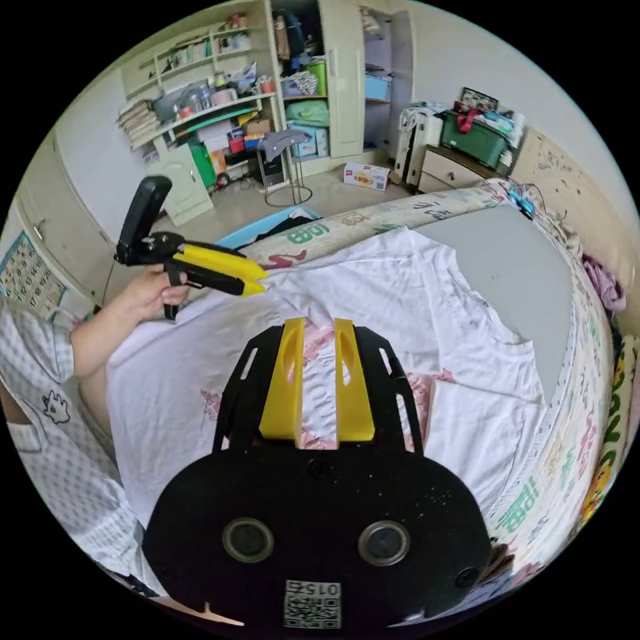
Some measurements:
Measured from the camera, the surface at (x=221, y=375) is 0.32m away.
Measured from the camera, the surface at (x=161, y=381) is 0.31m away.
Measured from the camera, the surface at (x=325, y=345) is 0.34m away.
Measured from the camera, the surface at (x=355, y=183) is 2.00m away.
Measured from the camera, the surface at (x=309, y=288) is 0.40m away.
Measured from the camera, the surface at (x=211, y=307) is 0.39m away.
